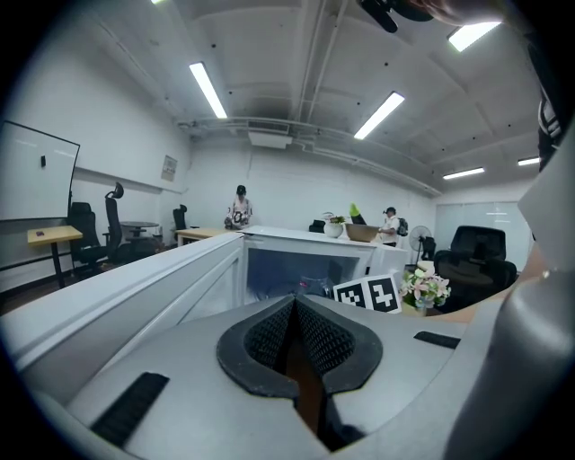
Input: Report the depth value at the spot at pixel <272, 149>. No need to be exact. Use a full sentence.
Output: The distance between the camera and the spot at pixel <272, 149> comes out to 3.4 m.
Input: Distance of the spot at pixel <247, 166> from the lens? No need to be exact. Use a full sentence.
Output: The camera is separated from the spot at pixel <247, 166> by 3.4 m.
Input: What's the z-distance of the spot at pixel <411, 182> from the camera? No need to be exact. Use a full sentence.
Output: The estimated depth of the spot at pixel <411, 182> from the camera is 3.5 m.
Input: What depth would a depth sensor at the camera report for the spot at pixel <377, 182>? No need to be exact. Use a full sentence.
Output: The spot at pixel <377, 182> lies at roughly 3.6 m from the camera.
Input: Find the distance between the spot at pixel <368, 141> and the camera. No need to be exact. Use a full sentence.
Output: The distance between the camera and the spot at pixel <368, 141> comes out to 2.5 m.
Input: How far is the spot at pixel <284, 222> from where the picture was taken? No need to be exact. Use a full sentence.
Output: In this image, the depth of the spot at pixel <284, 222> is roughly 3.6 m.
